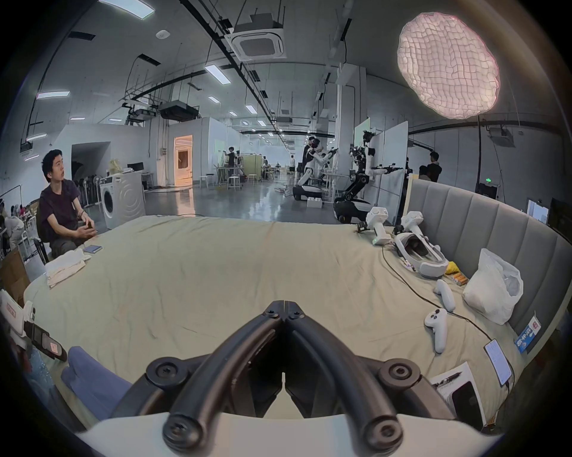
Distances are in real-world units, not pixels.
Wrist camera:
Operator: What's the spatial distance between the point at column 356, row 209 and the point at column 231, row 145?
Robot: Close to 653.3 cm.
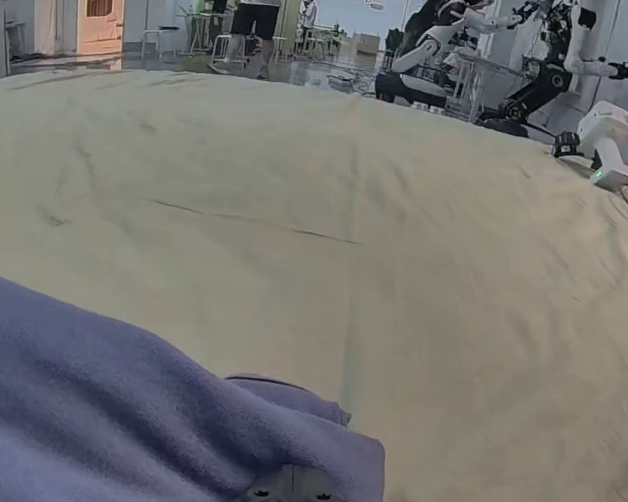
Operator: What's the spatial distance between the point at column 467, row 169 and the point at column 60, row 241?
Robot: Close to 48.0 cm.
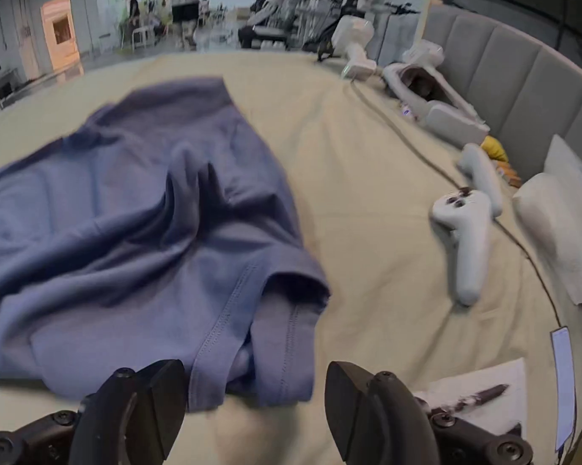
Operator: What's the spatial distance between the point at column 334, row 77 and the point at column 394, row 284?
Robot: Close to 53.8 cm.
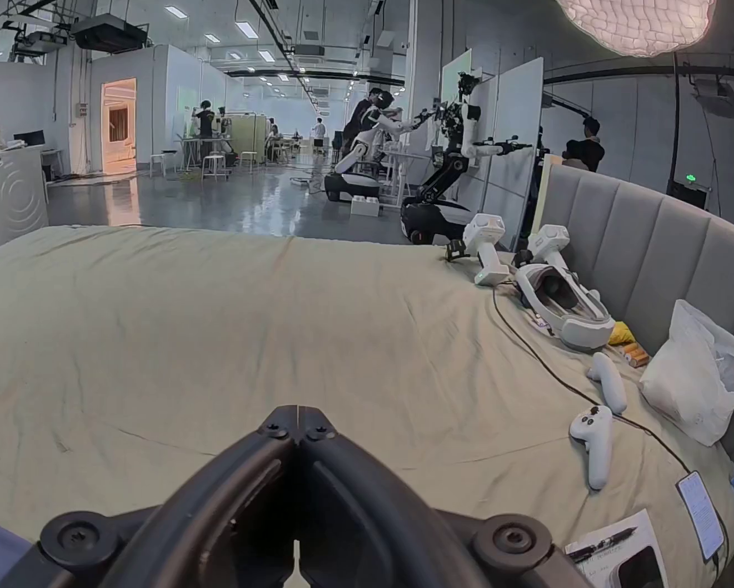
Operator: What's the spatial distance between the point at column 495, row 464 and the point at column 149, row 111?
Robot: Close to 751.2 cm.
